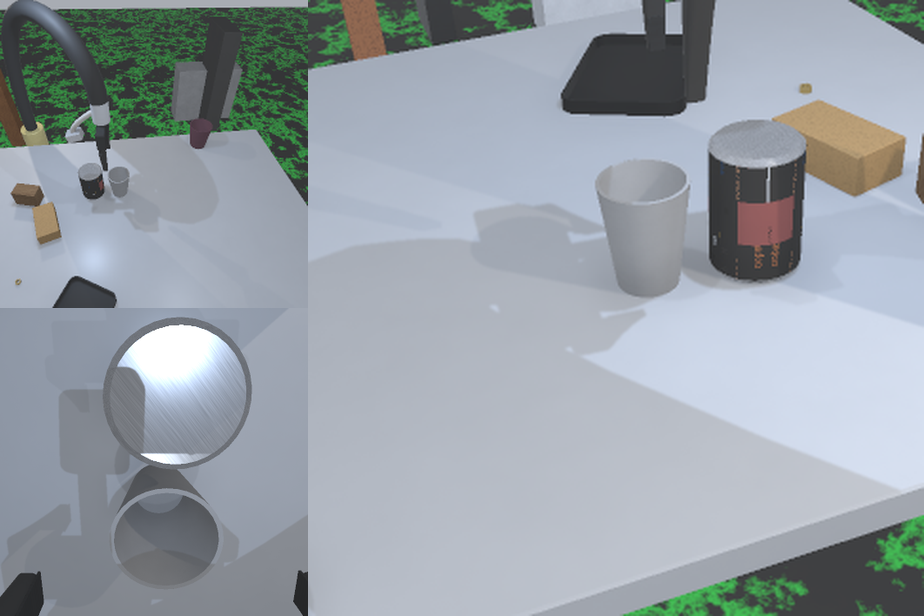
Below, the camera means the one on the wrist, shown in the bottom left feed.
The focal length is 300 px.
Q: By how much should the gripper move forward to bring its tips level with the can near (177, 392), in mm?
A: 58 mm forward.
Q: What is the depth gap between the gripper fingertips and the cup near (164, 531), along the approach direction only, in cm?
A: 13.7 cm from the fingertips.
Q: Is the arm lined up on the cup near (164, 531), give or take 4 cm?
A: Nope.
